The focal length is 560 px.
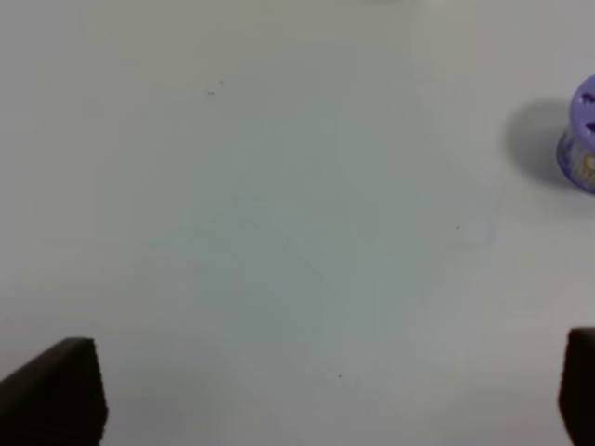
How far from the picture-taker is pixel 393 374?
33.6 centimetres

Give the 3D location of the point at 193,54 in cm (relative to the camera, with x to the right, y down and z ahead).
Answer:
(-8.7, -14.1, 48.5)

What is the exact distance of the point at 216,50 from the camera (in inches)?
19.09

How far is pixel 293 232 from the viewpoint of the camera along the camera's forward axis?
0.390 meters

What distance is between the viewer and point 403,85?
17.55 inches

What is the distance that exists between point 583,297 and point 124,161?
0.333 meters

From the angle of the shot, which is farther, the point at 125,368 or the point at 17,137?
the point at 17,137

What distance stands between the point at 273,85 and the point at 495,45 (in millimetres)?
180

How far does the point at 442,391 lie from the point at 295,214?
0.494ft

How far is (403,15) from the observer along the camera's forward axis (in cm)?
48.3

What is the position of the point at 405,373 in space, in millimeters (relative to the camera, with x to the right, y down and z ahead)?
(65, 91, 336)

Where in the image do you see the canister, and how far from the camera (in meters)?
[582,136], 0.360 meters

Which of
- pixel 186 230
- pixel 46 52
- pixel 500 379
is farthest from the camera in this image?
pixel 46 52

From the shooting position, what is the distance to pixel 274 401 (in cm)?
33.5

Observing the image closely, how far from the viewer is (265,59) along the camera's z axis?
1.556 feet

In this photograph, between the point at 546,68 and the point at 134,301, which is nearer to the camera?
the point at 134,301

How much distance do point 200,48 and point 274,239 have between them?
0.200 m

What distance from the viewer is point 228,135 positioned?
0.439m
